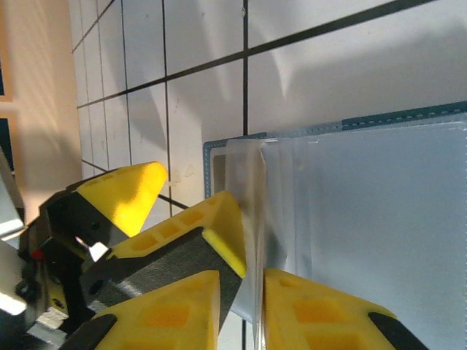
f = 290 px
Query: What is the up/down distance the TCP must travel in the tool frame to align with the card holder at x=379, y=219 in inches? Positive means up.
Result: 0.7
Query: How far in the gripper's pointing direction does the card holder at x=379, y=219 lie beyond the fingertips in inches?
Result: 0.5
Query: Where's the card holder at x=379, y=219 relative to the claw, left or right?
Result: right
